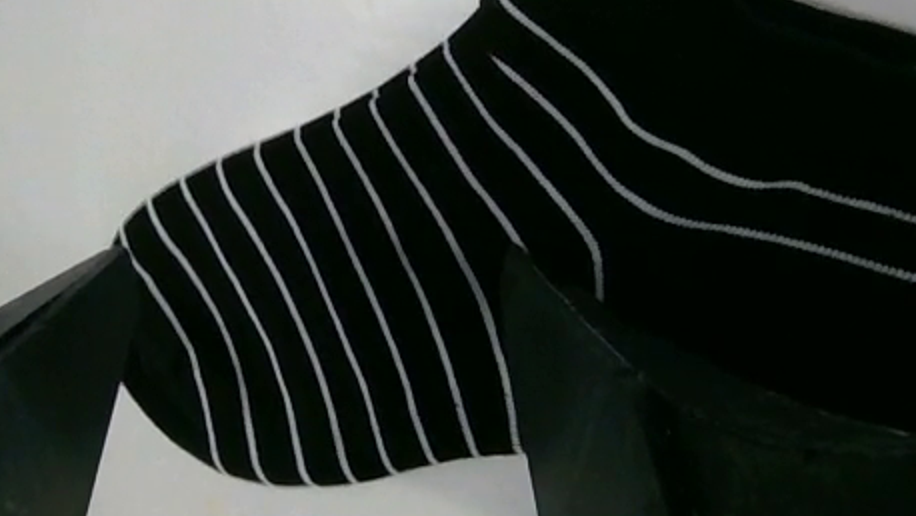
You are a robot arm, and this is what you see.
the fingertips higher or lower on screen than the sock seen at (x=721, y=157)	Lower.
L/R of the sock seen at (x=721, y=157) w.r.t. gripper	Right.
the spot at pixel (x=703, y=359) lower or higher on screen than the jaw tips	Lower.
